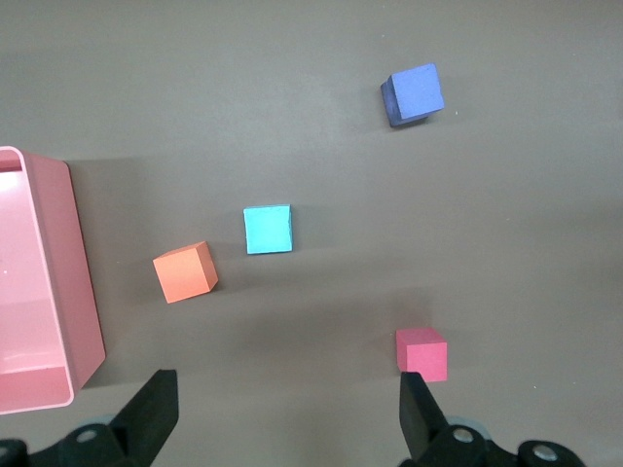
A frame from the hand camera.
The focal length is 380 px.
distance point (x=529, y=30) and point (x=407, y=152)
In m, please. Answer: 0.245 m
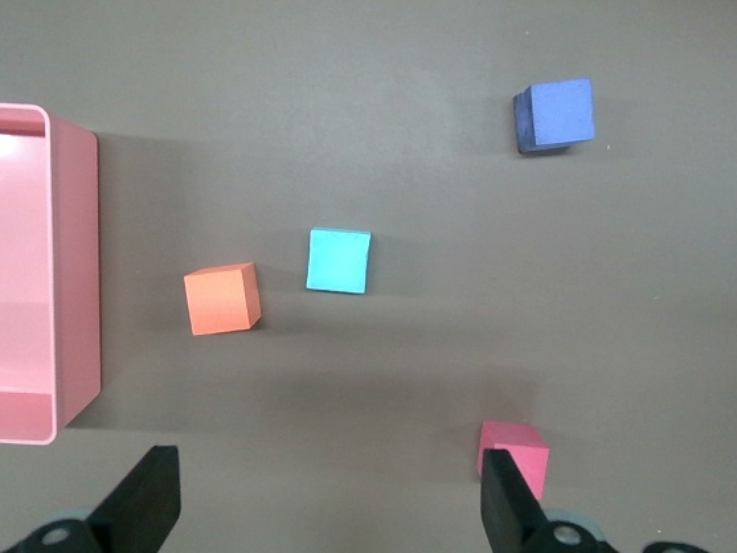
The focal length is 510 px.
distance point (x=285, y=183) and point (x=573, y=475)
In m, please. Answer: 0.478 m
